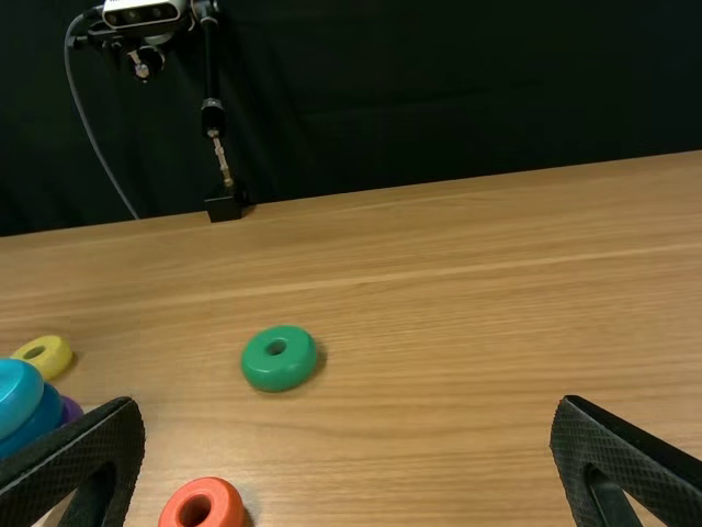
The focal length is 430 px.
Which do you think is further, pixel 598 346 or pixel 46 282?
pixel 46 282

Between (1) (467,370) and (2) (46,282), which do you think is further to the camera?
(2) (46,282)

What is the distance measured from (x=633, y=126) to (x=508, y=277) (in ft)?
1.461

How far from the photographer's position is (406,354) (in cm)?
32.4

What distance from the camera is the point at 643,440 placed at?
6.9cm

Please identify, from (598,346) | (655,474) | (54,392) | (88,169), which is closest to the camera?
(655,474)

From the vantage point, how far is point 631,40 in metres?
0.582

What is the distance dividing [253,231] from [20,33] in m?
0.476

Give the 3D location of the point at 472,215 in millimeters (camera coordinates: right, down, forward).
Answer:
(150, -58, 499)

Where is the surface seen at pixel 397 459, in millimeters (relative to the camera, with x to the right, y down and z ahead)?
(32, 115, 251)

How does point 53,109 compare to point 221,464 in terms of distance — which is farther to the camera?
point 53,109

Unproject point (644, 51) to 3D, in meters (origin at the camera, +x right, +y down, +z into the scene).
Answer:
(0.419, -0.300, 0.588)

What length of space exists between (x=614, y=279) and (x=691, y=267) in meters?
0.065

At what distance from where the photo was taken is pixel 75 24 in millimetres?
462

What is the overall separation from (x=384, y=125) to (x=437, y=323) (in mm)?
416

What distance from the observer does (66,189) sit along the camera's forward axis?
0.753 m

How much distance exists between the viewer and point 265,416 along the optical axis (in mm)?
293

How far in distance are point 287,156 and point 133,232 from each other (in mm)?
267

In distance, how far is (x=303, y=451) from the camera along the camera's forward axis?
0.265 m

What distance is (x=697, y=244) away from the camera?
1.261 ft

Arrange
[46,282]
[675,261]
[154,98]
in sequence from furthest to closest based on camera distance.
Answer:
1. [154,98]
2. [46,282]
3. [675,261]

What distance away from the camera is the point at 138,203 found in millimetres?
759

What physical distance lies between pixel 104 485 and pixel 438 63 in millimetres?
657
